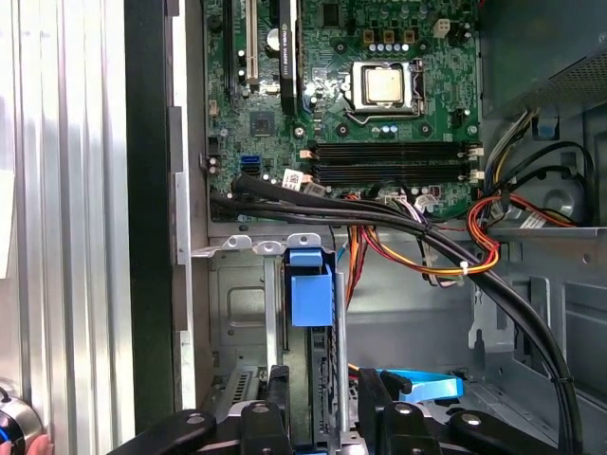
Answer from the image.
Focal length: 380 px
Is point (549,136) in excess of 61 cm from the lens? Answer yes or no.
No.

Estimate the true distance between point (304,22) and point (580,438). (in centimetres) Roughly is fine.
36

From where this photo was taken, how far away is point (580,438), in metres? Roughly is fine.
0.21

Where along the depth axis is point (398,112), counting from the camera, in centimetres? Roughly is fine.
33

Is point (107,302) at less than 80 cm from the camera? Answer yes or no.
Yes.

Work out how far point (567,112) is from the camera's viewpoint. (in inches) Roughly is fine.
13

